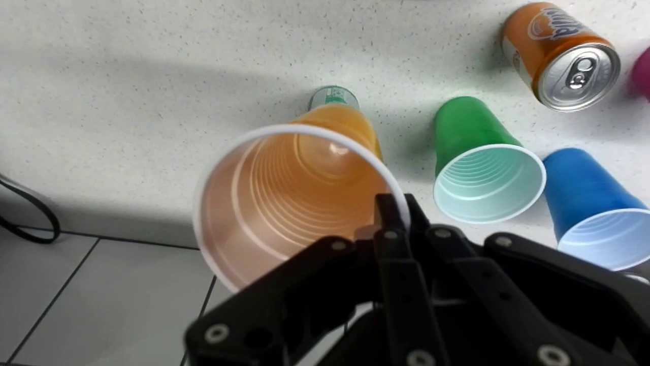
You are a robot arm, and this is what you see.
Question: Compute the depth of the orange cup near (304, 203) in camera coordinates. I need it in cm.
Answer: about 21.8cm

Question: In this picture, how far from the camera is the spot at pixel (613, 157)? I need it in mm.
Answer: about 422mm

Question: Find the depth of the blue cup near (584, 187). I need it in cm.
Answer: about 38.5cm

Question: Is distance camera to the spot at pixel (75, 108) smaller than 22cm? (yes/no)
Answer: no

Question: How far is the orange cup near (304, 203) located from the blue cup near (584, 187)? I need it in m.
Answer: about 0.326m

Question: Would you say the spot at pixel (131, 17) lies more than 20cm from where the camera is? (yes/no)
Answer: yes

